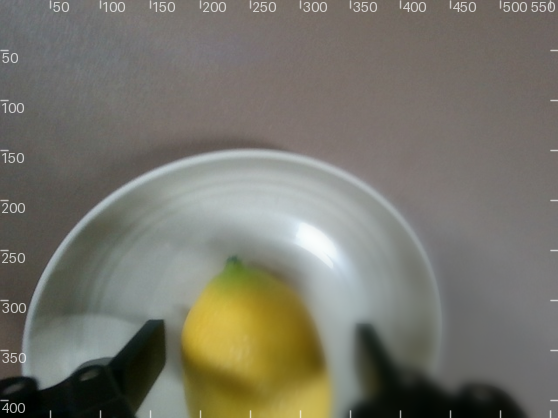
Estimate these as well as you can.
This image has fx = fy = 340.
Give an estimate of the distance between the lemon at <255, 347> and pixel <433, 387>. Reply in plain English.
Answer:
Between the lemon at <255, 347> and pixel <433, 387>, the distance is 5.9 centimetres.
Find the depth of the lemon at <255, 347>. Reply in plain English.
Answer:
The depth of the lemon at <255, 347> is 12.0 centimetres.
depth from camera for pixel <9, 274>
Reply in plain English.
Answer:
The scene depth at pixel <9, 274> is 16.0 centimetres.
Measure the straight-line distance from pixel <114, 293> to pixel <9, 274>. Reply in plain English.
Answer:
The straight-line distance between pixel <114, 293> and pixel <9, 274> is 5.4 centimetres.
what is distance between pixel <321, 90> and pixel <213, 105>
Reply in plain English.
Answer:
In the real scene, pixel <321, 90> and pixel <213, 105> are separated by 5.4 centimetres, point to point.
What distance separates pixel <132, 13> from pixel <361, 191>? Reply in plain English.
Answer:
Pixel <132, 13> and pixel <361, 191> sit about 13.1 centimetres from each other.
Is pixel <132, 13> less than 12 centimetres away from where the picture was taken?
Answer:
no
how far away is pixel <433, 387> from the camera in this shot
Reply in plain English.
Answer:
Pixel <433, 387> has a depth from the camera of 10.4 centimetres.
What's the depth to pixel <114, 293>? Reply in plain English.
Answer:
In this image, the depth of pixel <114, 293> is roughly 15.5 centimetres.
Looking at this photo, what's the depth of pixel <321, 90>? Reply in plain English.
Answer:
The distance from the camera to pixel <321, 90> is 16.9 centimetres.
